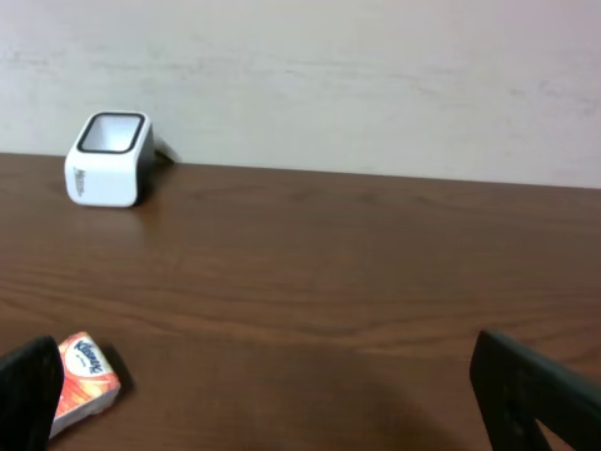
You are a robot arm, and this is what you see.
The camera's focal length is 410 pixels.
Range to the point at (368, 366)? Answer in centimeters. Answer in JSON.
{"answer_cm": 31}
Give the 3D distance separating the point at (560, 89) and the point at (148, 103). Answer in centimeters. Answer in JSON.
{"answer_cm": 55}
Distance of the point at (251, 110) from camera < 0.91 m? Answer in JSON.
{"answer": true}
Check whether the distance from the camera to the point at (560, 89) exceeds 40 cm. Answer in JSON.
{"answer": true}
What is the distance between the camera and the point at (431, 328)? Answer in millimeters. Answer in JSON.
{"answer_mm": 347}
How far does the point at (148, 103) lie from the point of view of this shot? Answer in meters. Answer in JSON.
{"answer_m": 0.56}
